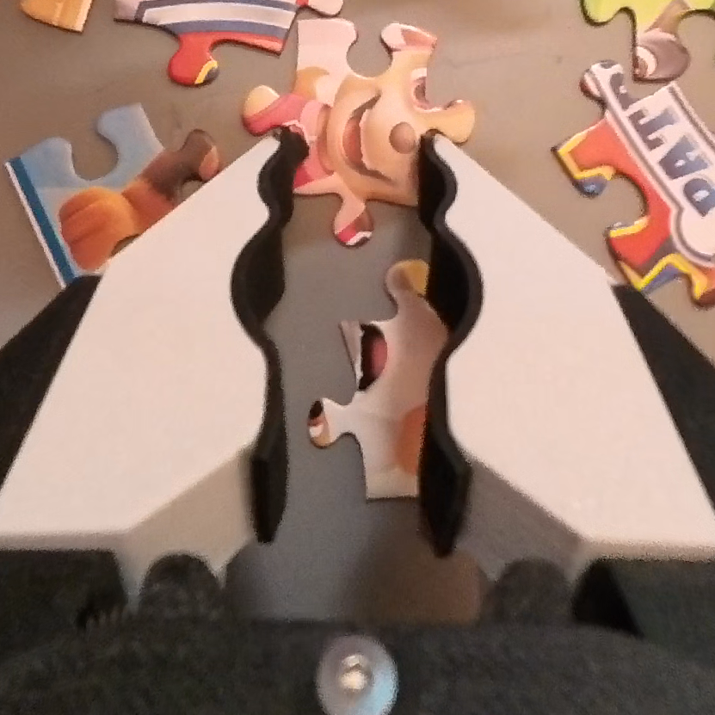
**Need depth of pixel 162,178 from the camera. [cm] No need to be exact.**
Around 15 centimetres

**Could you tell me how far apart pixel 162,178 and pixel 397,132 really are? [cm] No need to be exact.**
Around 5 centimetres

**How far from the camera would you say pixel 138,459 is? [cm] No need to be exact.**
Around 7 centimetres

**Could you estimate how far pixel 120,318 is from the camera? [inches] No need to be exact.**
Around 3 inches

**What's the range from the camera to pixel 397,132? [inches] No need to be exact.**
Around 6 inches

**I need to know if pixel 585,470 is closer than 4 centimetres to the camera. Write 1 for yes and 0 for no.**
0

